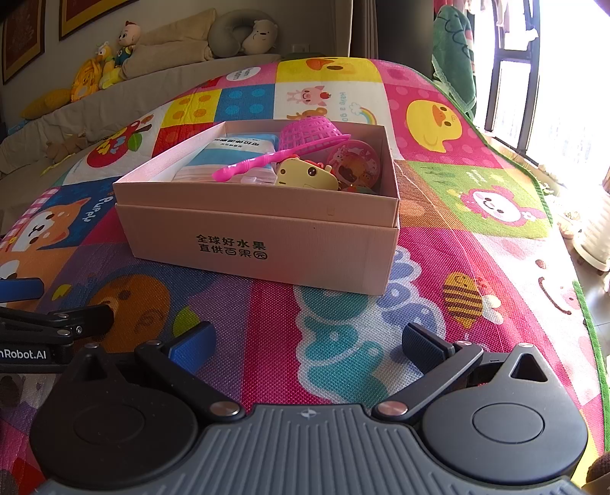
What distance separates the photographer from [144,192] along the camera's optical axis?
0.530 ft

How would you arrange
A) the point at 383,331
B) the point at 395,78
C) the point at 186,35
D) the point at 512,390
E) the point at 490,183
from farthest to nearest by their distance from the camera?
1. the point at 186,35
2. the point at 395,78
3. the point at 490,183
4. the point at 383,331
5. the point at 512,390

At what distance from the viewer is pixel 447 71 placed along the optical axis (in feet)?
3.345

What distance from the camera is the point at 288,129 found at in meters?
0.254

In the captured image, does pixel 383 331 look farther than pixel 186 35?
No

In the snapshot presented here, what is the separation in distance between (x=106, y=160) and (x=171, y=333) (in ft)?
1.326

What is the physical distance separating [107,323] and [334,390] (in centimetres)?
14.3

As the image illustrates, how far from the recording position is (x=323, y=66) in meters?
0.462

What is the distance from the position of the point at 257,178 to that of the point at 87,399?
0.586 ft

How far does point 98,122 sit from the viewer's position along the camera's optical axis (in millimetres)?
1004

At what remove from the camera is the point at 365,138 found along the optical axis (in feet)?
0.951

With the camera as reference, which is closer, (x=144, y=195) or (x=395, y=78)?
(x=144, y=195)

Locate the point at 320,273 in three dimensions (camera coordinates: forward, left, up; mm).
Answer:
(172, -7, -10)

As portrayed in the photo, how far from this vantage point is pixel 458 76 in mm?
1014

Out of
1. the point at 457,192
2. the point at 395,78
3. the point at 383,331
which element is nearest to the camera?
the point at 383,331

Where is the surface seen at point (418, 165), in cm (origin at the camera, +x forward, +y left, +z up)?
(37.8, -16.0, 13.5)

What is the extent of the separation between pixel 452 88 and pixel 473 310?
1373 millimetres

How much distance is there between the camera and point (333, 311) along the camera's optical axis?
0.167m

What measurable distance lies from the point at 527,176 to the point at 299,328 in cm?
47.4

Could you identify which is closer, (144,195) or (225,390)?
(225,390)

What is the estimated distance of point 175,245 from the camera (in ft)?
0.596

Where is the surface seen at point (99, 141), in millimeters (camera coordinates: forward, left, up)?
(1022, 1016, 564)

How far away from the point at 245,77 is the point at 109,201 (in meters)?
0.339
